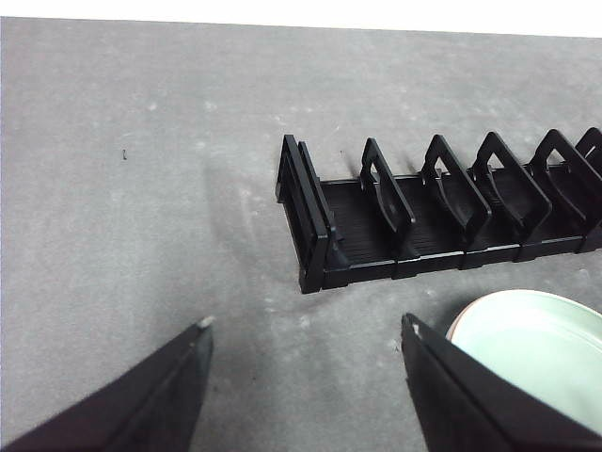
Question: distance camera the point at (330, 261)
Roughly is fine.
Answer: approximately 0.36 metres

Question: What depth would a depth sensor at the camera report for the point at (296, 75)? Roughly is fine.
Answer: approximately 0.58 metres

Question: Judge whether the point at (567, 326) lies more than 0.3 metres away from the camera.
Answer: yep

